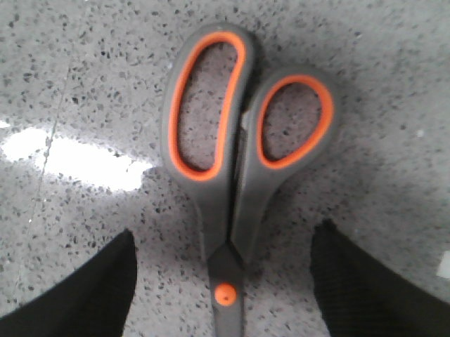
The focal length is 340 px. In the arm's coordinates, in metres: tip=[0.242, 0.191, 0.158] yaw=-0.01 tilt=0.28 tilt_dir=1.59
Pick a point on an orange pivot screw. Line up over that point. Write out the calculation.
Orange pivot screw: pixel (225, 294)
Where the gripper would land: (229, 222)
Gap right in the picture ≈ -0.003 m
Gap up in the picture ≈ -0.034 m
Picture right, in the arm's axes = (cos(yaw), sin(yaw)) = (cos(-0.01), sin(-0.01)) = (1.000, -0.010)
Picture up, in the arm's axes = (-sin(yaw), cos(yaw)) = (0.010, 1.000)
Move = gap right · picture right + gap up · picture up = -0.003 · (1.000, -0.010) + (-0.034) · (0.010, 1.000) = (-0.003, -0.034) m
Goal = tip + move = (0.242, 0.191) + (-0.003, -0.034) = (0.239, 0.157) m
Distance to move = √((-0.003)² + (-0.034)²) = 0.034 m
Lined up to begin with (within 0.02 m)? 0.034 ≥ 0.02, so no
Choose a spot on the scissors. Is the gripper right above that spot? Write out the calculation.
Scissors: pixel (211, 203)
Where the gripper would land: (229, 222)
Gap right in the picture ≈ -0.007 m
Gap up in the picture ≈ 0.009 m
Picture right, in the arm's axes = (cos(yaw), sin(yaw)) = (cos(-0.01), sin(-0.01)) = (1.000, -0.010)
Picture up, in the arm's axes = (-sin(yaw), cos(yaw)) = (0.010, 1.000)
Move = gap right · picture right + gap up · picture up = -0.007 · (1.000, -0.010) + 0.009 · (0.010, 1.000) = (-0.007, 0.009) m
Goal = tip + move = (0.242, 0.191) + (-0.007, 0.009) = (0.235, 0.200) m
Distance to move = √((-0.007)² + 0.009²) = 0.011 m
Lined up (within 0.02 m)? 0.011 < 0.02, so yes
